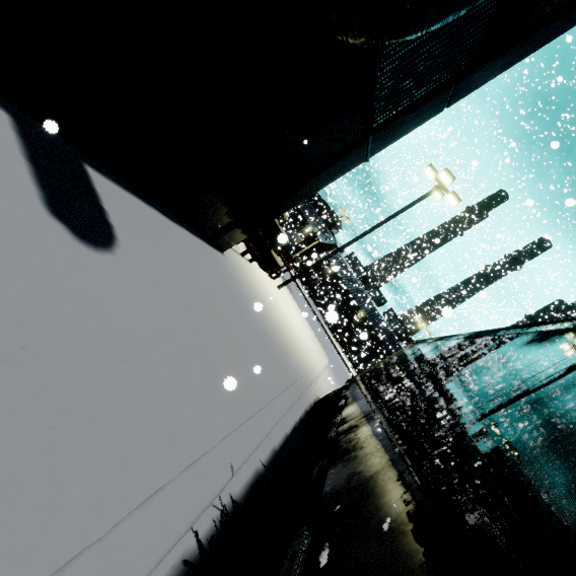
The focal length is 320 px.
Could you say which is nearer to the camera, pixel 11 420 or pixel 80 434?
pixel 11 420

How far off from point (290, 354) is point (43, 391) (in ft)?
27.4

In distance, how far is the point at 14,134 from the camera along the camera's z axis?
3258 mm

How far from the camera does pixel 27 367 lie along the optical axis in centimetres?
206

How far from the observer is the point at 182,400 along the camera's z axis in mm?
3443

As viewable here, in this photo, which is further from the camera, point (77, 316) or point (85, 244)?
point (85, 244)

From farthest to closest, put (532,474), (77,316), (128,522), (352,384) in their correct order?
(352,384), (77,316), (128,522), (532,474)

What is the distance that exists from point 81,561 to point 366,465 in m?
1.87

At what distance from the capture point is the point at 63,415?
83.2 inches

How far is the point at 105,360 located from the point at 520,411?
2999mm

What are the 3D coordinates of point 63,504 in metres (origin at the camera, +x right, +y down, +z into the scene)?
(-1.25, 1.20, 1.84)

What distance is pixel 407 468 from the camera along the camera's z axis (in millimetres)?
2119

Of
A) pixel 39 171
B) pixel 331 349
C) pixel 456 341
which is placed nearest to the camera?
pixel 39 171

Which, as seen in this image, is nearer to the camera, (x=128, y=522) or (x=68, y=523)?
(x=68, y=523)

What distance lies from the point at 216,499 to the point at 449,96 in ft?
32.9

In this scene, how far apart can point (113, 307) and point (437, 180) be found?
55.7ft

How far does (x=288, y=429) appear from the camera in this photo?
6683mm

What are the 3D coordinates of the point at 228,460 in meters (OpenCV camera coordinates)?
(-0.64, 1.84, 3.53)

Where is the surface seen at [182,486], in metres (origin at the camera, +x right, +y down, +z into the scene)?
(-0.87, 1.62, 2.72)

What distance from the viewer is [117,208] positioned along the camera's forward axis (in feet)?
14.9

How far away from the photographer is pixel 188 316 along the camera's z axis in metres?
4.71

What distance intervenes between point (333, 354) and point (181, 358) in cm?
2645

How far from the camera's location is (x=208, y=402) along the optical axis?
3.90 metres
